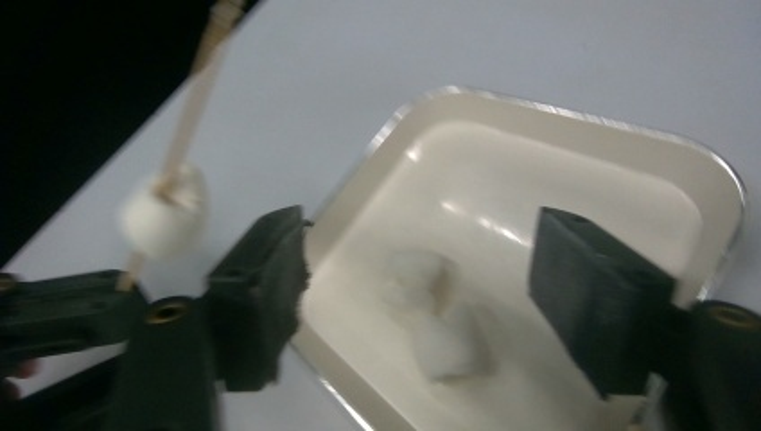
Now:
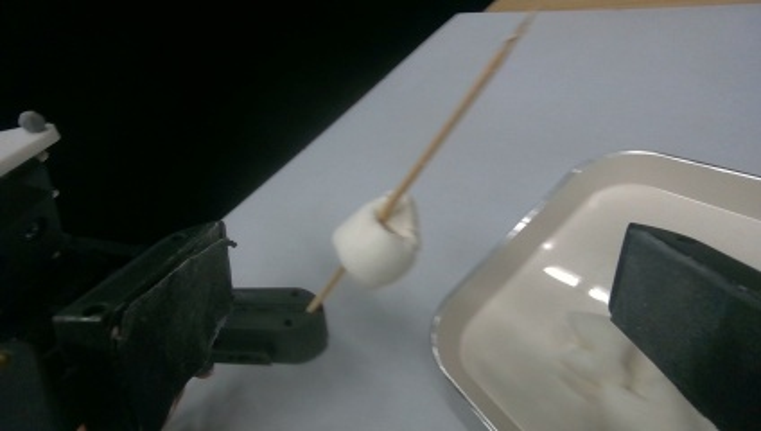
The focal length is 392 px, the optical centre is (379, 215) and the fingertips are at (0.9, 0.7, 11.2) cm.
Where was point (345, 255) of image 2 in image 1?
[133, 233]
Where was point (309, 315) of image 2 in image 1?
[124, 293]
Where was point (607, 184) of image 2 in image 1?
[433, 122]
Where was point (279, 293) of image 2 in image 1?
[85, 278]
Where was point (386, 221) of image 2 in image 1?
[169, 194]
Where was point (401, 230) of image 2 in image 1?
[183, 201]
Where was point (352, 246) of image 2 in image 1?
[137, 225]
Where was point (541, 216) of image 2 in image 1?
[370, 163]
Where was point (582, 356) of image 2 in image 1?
[397, 291]
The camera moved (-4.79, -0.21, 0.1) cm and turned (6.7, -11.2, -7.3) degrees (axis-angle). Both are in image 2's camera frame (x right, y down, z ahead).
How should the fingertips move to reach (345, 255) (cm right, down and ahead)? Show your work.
Same point in image 1: (133, 233)
Lens distortion: small
Corrected for the turn = (133, 233) rotated by (-6.7, 11.2, 7.3) degrees = (225, 251)
Parallax in x = 225 - 345 = -120 px
Pixels from centre = 225 - 379 = -154 px
Depth = (focal length * move right - pixels from centre * move ahead) / parallax = (392 * (-4.79) - (-154) * 0.1) / (-120) = (-1877.68 - (-15.4)) / (-120) = -1862.28 / (-120) = 15.5 cm
Right of the camera = (x - centre x) * depth / focal length = (345 - 379) * 15.5 / 392 = -1.3 cm
Down from the camera = (y - centre y) * depth / focal length = (255 - 215) * 15.5 / 392 = 1.6 cm
Offset = (right, down, depth) - fingertips = (-1.3, 1.6, 15.5) - (0.9, 0.7, 11.2) = (-2.2, 0.9, 4.3) cm
If I closed now, would that point be between the fingertips? no
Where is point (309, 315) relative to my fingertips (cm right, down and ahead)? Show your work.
Same point in image 1: (124, 293)
Lens distortion: small
Corrected for the turn = (124, 293) rotated by (-6.7, 11.2, 7.3) degrees = (207, 305)
Parallax in x = 207 - 309 = -102 px
Pixels from centre = 207 - 379 = -172 px
Depth = (focal length * move right - pixels from centre * move ahead) / parallax = (392 * (-4.79) - (-172) * 0.1) / (-102) = (-1877.68 - (-17.2)) / (-102) = -1860.48 / (-102) = 18.2 cm
Right of the camera = (x - centre x) * depth / focal length = (309 - 379) * 18.2 / 392 = -3.2 cm
Down from the camera = (y - centre y) * depth / focal length = (315 - 215) * 18.2 / 392 = 4.6 cm
Offset = (right, down, depth) - fingertips = (-3.2, 4.6, 18.2) - (0.9, 0.7, 11.2) = (-4.1, 3.9, 7.0) cm
If I closed now, would that point be between the fingertips? no
